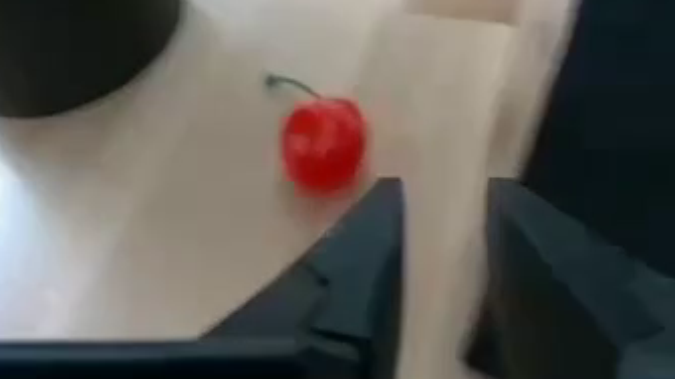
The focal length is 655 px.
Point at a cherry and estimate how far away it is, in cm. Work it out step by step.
Pixel: (325, 141)
Endpoints: (315, 94), (333, 199)
Size in pixels = √((333 - 315)² + (199 - 94)²) = 107 px
Real size ≈ 2.9 cm
Distance = focal length · real size / size in pixels = 655 · 2.9 / 107 = 17.8 cm
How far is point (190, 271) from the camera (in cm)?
16.5
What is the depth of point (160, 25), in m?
0.212
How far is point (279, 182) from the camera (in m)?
0.181
